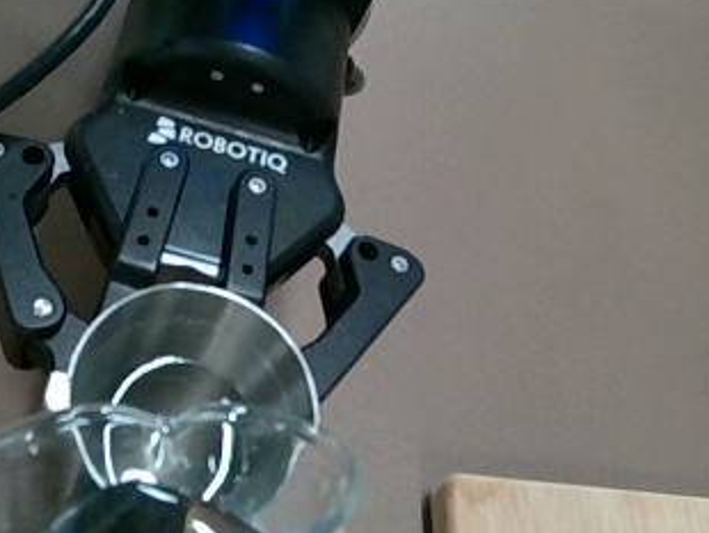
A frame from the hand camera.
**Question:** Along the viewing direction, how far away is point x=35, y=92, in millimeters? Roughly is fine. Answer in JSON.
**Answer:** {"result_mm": 352}

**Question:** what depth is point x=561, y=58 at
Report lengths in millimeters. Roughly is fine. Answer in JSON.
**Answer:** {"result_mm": 459}

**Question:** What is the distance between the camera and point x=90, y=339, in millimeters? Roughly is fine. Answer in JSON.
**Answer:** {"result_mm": 178}

